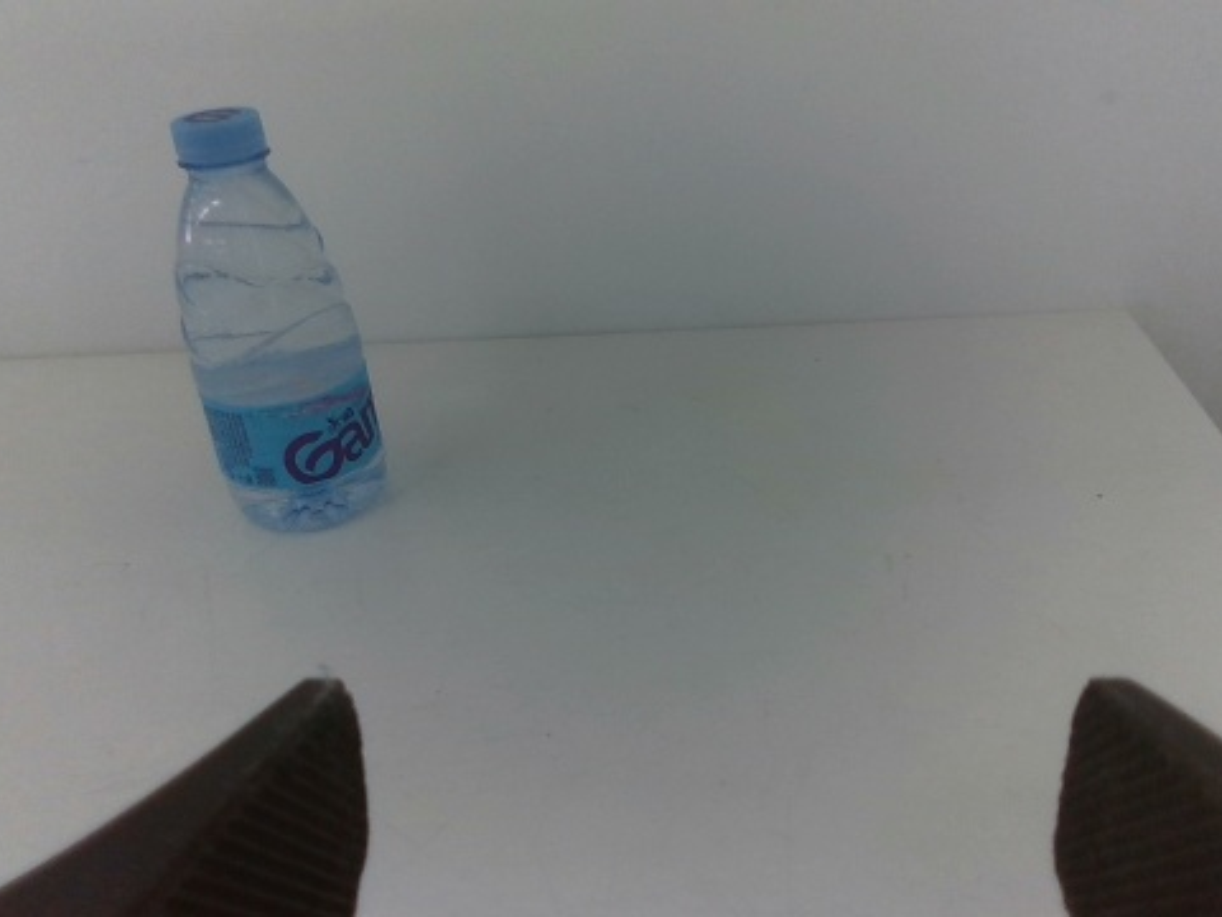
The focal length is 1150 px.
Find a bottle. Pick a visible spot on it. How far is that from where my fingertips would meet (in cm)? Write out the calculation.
Where the fingertips would meet: at (715, 764), depth ≈ 11.9 cm
Bottle: at (271, 327), depth ≈ 44.2 cm
Forward = object depth − fingertip depth = 44.2 − 11.9 = 32.3 cm
Right of the fingertips ≈ -15.2 cm
Down from the fingertips ≈ -8.2 cm
Distance = √(forward² + right² + down²) = √(32.3² + (-15.2)² + (-8.2)²) = 36.6 cm
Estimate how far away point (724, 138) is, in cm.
59.6
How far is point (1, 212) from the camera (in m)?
0.636
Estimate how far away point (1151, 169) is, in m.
0.594
